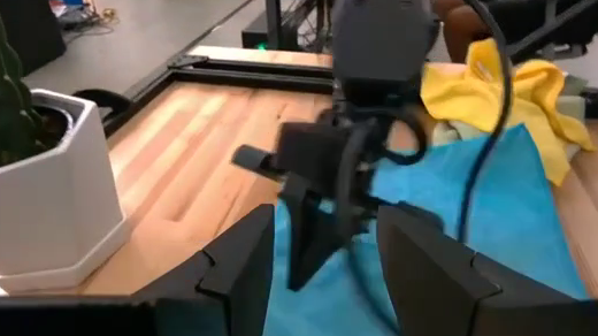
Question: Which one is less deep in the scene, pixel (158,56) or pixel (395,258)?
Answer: Pixel (395,258).

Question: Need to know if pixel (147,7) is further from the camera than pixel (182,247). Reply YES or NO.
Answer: YES.

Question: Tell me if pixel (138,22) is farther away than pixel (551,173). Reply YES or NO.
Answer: YES.

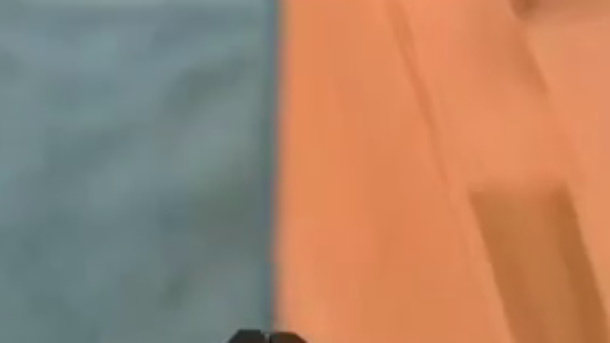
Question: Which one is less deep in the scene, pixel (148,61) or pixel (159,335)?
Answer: Pixel (159,335).

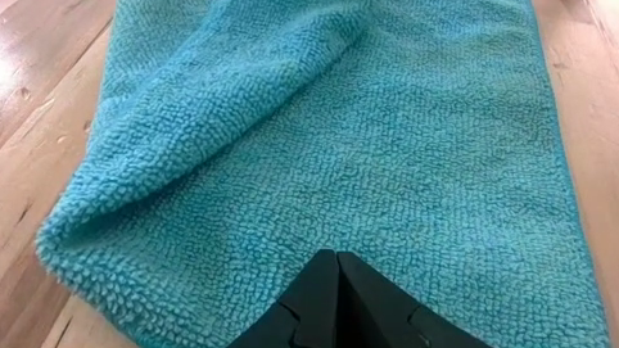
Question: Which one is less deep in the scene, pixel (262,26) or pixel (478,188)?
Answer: Pixel (478,188).

